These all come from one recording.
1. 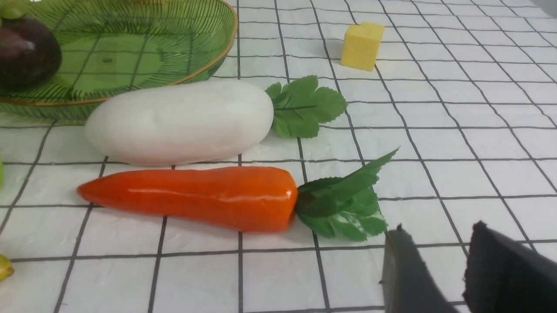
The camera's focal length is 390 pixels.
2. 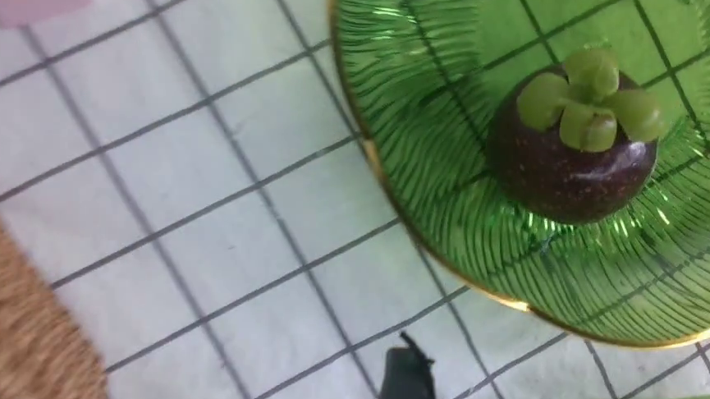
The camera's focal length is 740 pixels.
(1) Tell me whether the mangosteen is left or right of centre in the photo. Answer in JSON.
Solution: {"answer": "right"}
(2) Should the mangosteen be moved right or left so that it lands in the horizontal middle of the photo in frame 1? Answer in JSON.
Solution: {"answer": "right"}
